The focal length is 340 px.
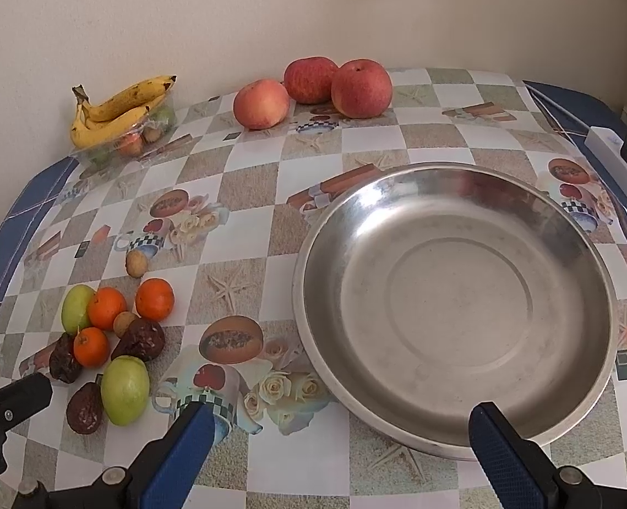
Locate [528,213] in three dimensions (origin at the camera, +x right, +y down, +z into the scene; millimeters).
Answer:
(180, -42, 245)

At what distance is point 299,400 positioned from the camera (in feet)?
0.674

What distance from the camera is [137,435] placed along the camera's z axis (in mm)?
206

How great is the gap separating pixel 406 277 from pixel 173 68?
0.536 m

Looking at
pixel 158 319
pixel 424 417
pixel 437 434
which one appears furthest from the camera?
pixel 158 319

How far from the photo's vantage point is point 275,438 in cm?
19.2

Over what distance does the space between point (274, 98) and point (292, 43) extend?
165mm

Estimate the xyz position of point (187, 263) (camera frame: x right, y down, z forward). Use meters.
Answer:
(-0.117, 0.006, 0.302)

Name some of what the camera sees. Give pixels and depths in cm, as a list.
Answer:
- steel bowl (583, 243): 20.2 cm

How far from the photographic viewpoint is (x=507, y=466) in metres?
0.066

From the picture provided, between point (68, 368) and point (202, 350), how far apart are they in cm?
13.7

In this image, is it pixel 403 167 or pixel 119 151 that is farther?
pixel 119 151

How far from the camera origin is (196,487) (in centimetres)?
17.7

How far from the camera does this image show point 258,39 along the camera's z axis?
0.466 m

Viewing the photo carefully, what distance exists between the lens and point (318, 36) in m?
0.459

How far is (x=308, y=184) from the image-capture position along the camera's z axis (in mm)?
329

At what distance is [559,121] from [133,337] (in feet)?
1.845

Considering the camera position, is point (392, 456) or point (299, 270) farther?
point (299, 270)
